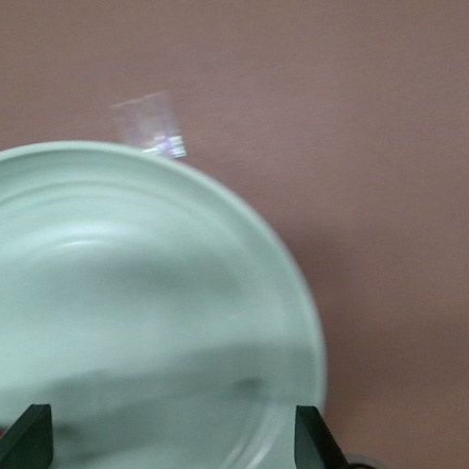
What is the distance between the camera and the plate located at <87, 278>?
Somewhere near 184 millimeters.

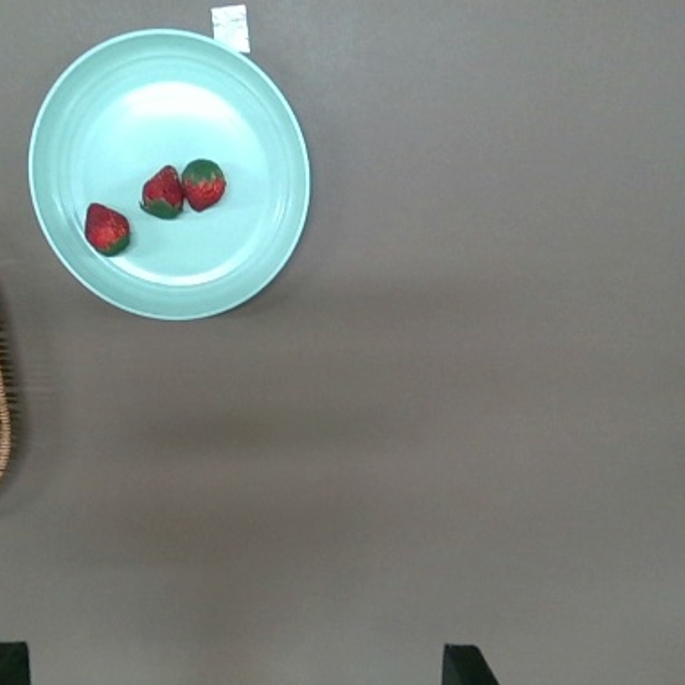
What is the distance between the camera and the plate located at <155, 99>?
Somewhere near 493 millimeters.

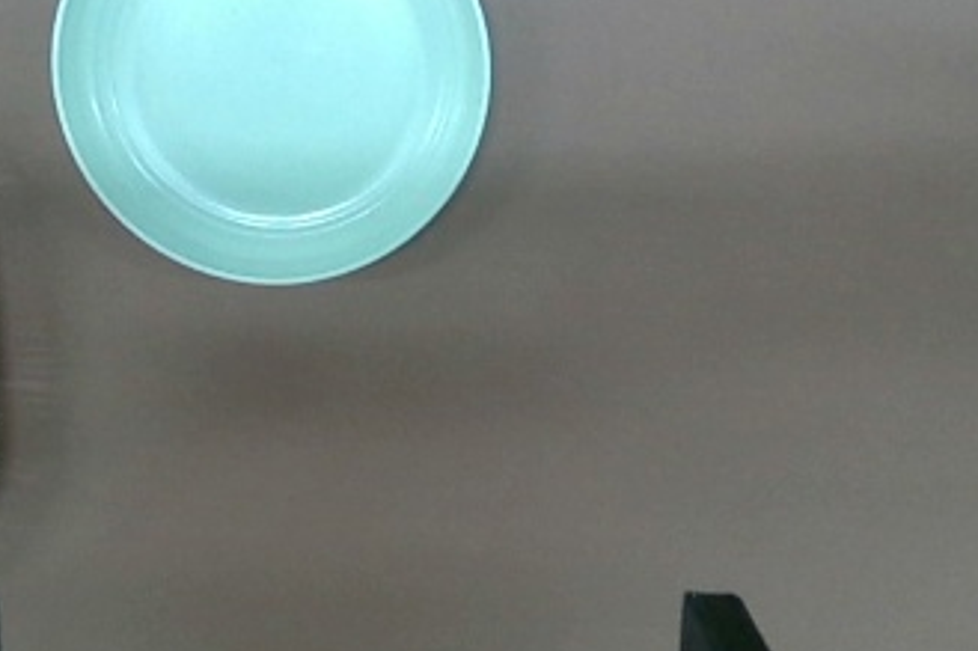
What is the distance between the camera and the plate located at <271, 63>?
Somewhere near 543 millimeters.

